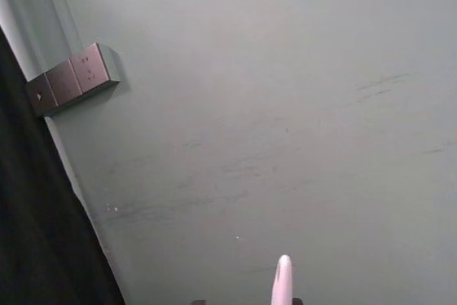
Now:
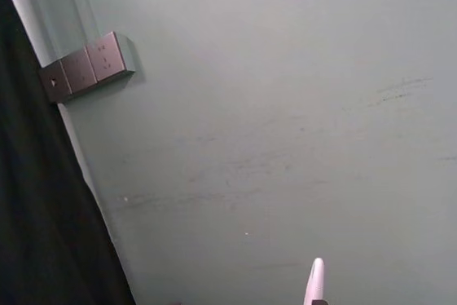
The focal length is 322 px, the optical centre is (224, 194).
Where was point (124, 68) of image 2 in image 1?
[108, 78]
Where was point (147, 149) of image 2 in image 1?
[135, 158]
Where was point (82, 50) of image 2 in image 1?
[66, 63]
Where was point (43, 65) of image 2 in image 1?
[29, 79]
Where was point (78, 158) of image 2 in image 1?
[67, 170]
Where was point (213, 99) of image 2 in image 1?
[198, 105]
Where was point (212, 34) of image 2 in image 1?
[193, 41]
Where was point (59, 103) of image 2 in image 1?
[46, 117]
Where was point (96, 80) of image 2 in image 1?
[81, 91]
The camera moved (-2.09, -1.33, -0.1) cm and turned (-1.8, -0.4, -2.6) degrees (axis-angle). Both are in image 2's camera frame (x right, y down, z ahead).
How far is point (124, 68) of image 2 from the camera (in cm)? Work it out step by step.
Match in image 1: (108, 78)
Lens distortion: small
Corrected for the turn = (108, 78) rotated by (1.8, 0.4, 2.6) degrees = (115, 62)
Disparity in x = 115 - 124 = -9 px, too small to triangulate
Estimated depth ≈ 73.4 cm
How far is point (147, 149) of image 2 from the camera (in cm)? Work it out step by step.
Match in image 1: (135, 158)
Lens distortion: small
Corrected for the turn = (135, 158) rotated by (1.8, 0.4, 2.6) degrees = (139, 144)
Disparity in x = 139 - 147 = -8 px, too small to triangulate
Estimated depth ≈ 81.6 cm
